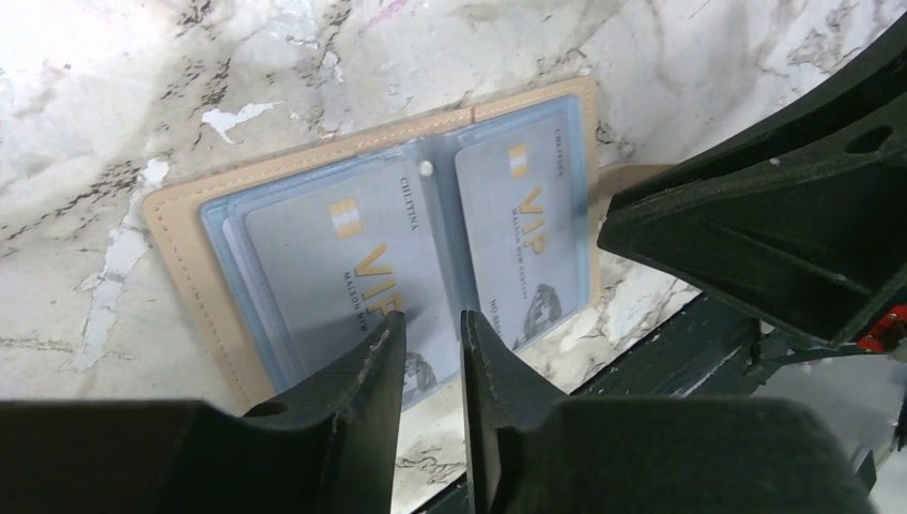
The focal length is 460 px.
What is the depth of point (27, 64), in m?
0.100
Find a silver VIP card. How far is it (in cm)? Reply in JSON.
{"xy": [515, 168], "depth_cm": 17.3}
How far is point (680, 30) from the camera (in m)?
0.204
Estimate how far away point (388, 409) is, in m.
0.113
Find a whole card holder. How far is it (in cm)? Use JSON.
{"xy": [420, 218], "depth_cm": 15.7}
